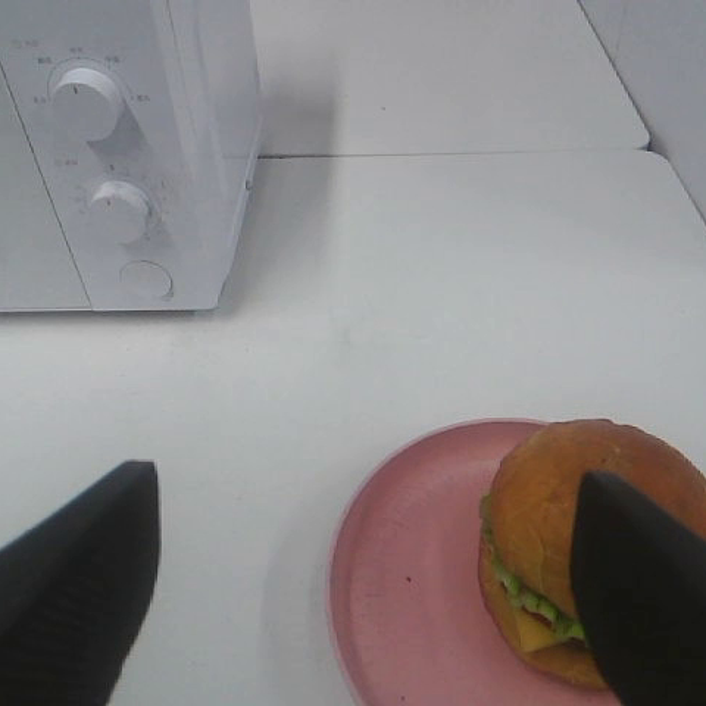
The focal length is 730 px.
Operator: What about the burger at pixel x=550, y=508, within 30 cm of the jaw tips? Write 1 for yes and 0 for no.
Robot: 1
